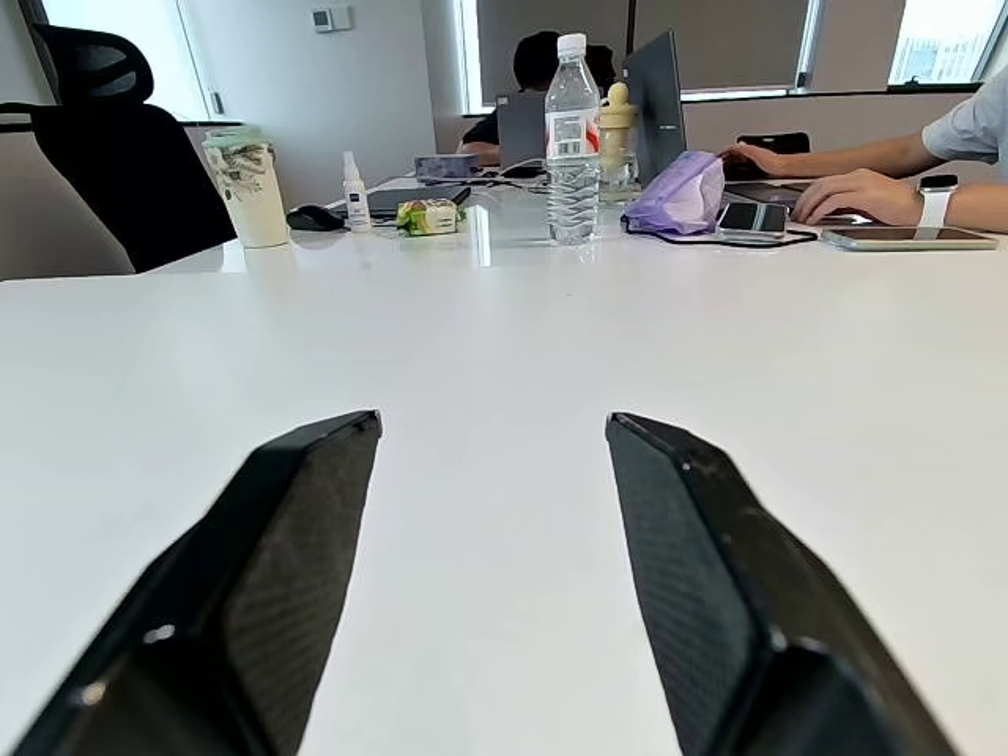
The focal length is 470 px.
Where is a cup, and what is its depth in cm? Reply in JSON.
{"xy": [249, 188], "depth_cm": 64.8}
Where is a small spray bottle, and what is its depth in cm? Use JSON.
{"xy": [358, 189], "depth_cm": 74.2}
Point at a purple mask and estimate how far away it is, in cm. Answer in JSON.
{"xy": [678, 196], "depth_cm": 62.6}
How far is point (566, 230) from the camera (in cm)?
62.4
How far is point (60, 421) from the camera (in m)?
0.302
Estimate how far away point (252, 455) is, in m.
0.073
